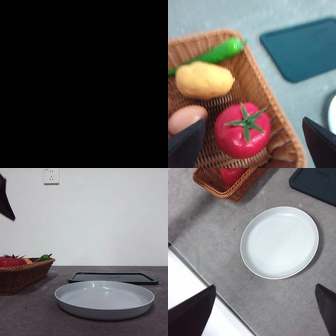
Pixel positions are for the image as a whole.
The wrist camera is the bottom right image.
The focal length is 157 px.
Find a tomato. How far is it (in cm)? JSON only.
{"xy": [232, 174], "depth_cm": 44.5}
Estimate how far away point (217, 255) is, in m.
0.428
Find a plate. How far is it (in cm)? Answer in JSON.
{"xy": [245, 231], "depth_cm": 40.5}
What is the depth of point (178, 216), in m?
0.544
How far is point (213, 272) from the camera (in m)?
0.411
